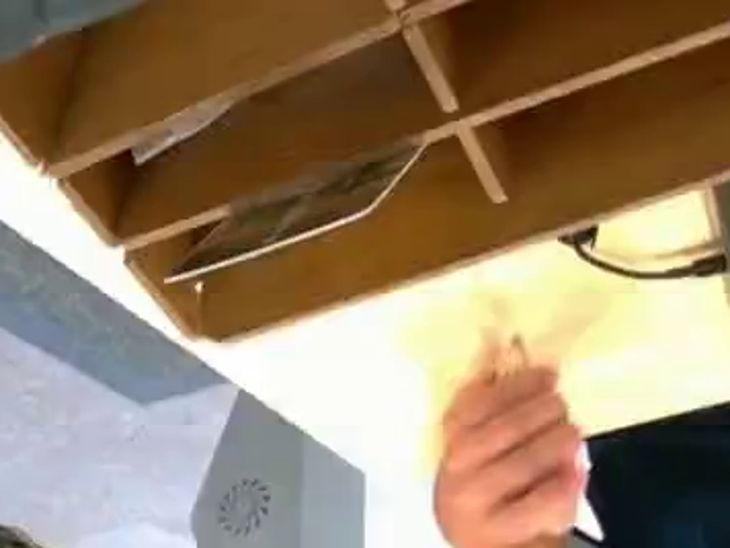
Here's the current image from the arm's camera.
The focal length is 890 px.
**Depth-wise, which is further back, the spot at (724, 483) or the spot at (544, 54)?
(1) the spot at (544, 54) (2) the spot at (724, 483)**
2

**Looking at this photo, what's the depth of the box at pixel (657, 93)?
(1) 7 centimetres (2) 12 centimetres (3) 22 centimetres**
3

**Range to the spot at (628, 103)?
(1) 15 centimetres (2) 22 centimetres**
2

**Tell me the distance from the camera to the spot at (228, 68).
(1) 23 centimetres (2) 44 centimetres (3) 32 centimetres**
1

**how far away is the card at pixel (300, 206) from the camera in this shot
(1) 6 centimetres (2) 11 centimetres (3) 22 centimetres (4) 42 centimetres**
3

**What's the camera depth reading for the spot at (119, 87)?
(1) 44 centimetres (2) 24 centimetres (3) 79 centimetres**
2

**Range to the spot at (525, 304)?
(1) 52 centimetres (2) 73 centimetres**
1

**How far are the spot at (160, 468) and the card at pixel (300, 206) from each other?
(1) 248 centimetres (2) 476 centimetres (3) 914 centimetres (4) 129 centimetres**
1

